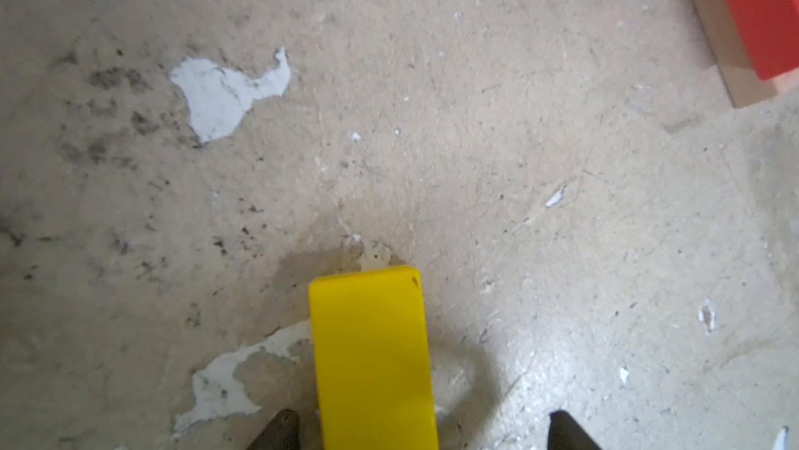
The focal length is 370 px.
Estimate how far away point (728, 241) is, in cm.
13.2
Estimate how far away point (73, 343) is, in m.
0.090
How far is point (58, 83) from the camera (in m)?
0.091
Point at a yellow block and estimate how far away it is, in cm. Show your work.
Position in the image: (366, 306)
Opposite edges: (319, 404), (431, 392)
Size in the image = sqrt((431 - 319)^2 + (404 - 392)^2) = 113 px
Actual size ≈ 2.7 cm
Depth = focal length * actual size / size in the image = 370 * 2.7 / 113 = 8.8 cm
